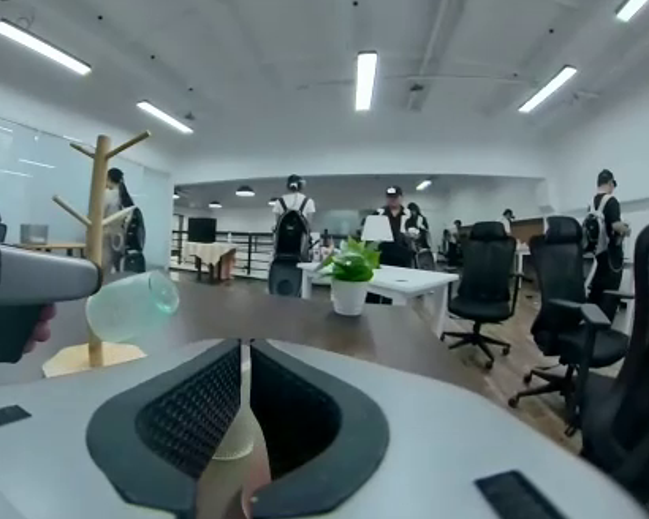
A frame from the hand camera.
(1) How far into the scene is the tree at (94, 241), counting from the camera?
[1] 43 cm [2] 90 cm [3] 21 cm
Solution: [3]
(2) Estimate the distance between the camera and the spot at pixel (250, 59).
[1] 906 cm [2] 497 cm [3] 273 cm [4] 1651 cm
Solution: [3]
(3) What's the z-distance of the spot at pixel (428, 62) from the camera?
[1] 136 cm [2] 287 cm
Solution: [2]
(4) distance camera the spot at pixel (306, 315)
[1] 37 cm [2] 67 cm
Solution: [2]
(5) Hey, which is nearer the camera, the spot at pixel (149, 247) or the spot at pixel (94, 86)?
[1] the spot at pixel (149, 247) [2] the spot at pixel (94, 86)
Solution: [2]
(6) Where along the depth axis is the spot at pixel (149, 56), counting from the camera?
[1] 459 cm [2] 212 cm
Solution: [2]
(7) Please report the distance between the lens and the spot at pixel (247, 3).
[1] 84 cm [2] 368 cm [3] 40 cm [4] 176 cm
Solution: [4]
(8) What's the length of the vector from the tree at (94, 241) to the spot at pixel (149, 56)?
[1] 74 cm [2] 235 cm [3] 419 cm [4] 132 cm
Solution: [3]
